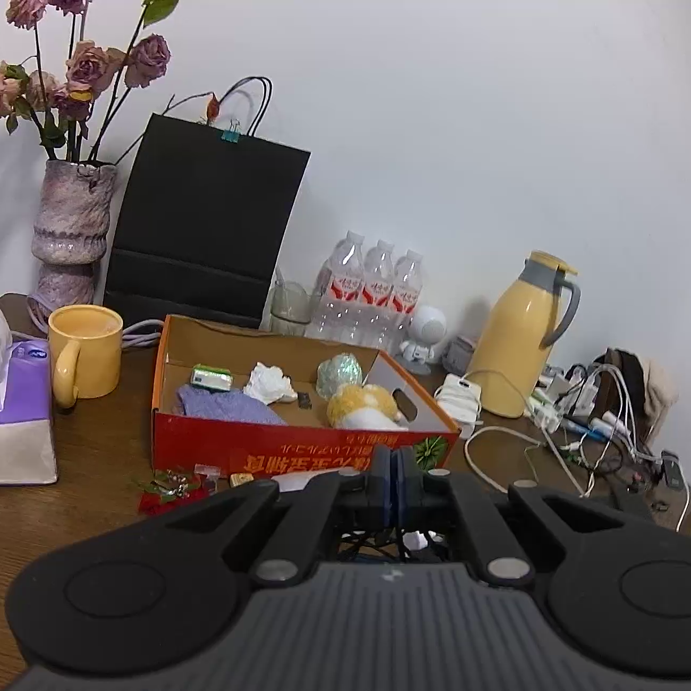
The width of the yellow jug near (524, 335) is 5.2 in.
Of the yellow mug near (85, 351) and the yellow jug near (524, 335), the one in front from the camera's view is the yellow mug.
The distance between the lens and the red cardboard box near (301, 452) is 14.0 in.
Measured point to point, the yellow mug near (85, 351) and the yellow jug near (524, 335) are 26.1 in apart.
